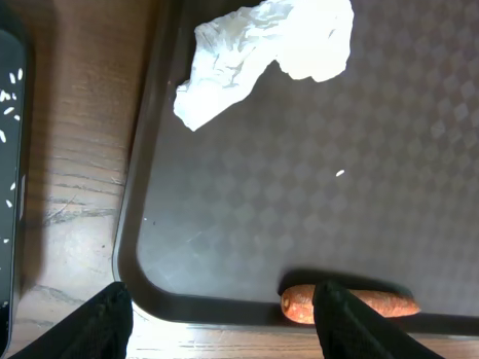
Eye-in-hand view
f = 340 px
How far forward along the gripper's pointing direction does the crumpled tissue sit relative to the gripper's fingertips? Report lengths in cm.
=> 12.5 cm.
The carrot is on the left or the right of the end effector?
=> Right.
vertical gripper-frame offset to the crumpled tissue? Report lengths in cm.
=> 5.5 cm up.
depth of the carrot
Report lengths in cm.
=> 25.6 cm.
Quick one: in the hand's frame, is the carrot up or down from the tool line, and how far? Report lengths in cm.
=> 12.6 cm down.
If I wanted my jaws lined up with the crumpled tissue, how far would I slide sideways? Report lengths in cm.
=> 2.5 cm right.
